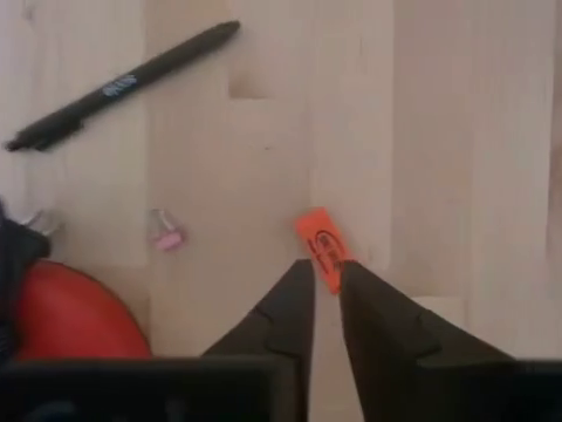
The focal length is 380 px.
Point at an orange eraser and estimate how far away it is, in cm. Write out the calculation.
Location: (320, 235)
Edges: (313, 258), (344, 241)
Apparent size = sqrt((344 - 313)^2 + (258 - 241)^2) = 35 px
Physical size ≈ 2.0 cm
Depth = focal length * physical size / apparent size = 380 * 2.0 / 35 = 21.7 cm
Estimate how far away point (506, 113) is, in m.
0.219
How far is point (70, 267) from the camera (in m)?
0.213
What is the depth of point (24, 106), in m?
0.211
